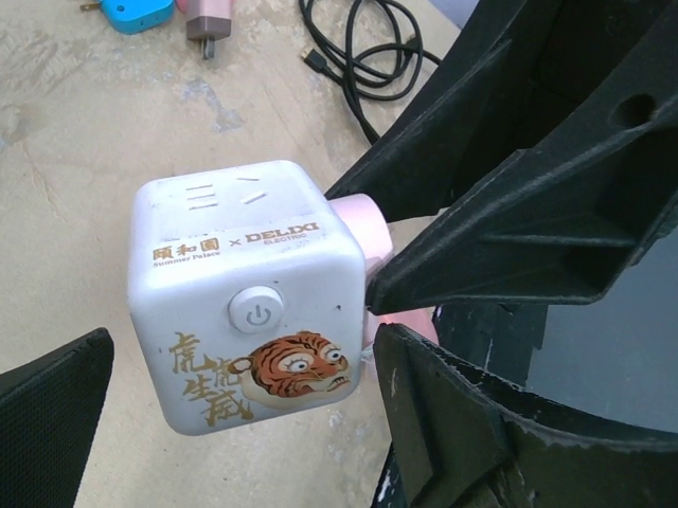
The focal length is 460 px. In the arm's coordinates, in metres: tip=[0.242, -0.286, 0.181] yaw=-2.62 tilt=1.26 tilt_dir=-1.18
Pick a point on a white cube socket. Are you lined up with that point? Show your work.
White cube socket: at (247, 267)
Going straight down, the gripper lands at: (250, 332)
Offset right in the image ~ -0.020 m
Offset up in the image ~ 0.001 m
Image right, in the arm's axes = (cos(yaw), sin(yaw)) = (cos(-2.62), sin(-2.62)) = (-0.867, -0.498)
Image up, in the arm's axes = (-sin(yaw), cos(yaw)) = (0.498, -0.867)
Move = offset right * image right + offset up * image up = -0.020 * (-0.867, -0.498) + 0.001 * (0.498, -0.867) = (0.018, 0.009) m
New position = tip + move = (0.242, -0.286) + (0.018, 0.009) = (0.260, -0.277) m
Distance to move = sqrt(0.018**2 + 0.009**2) = 0.02012 m
Lined up (within 0.02 m)? 0.02012 >= 0.02, so no
